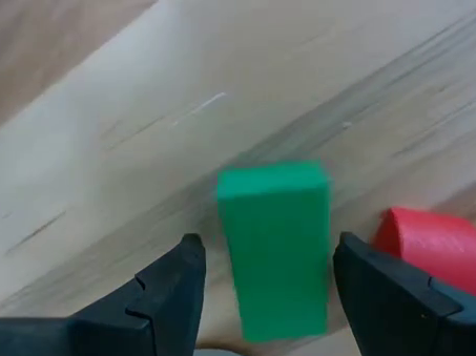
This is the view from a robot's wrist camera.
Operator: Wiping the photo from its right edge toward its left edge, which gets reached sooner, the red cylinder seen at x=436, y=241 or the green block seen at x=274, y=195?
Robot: the red cylinder
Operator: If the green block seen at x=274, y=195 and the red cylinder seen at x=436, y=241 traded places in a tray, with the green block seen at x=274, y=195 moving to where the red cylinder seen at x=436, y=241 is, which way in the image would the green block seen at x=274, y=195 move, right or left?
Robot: right
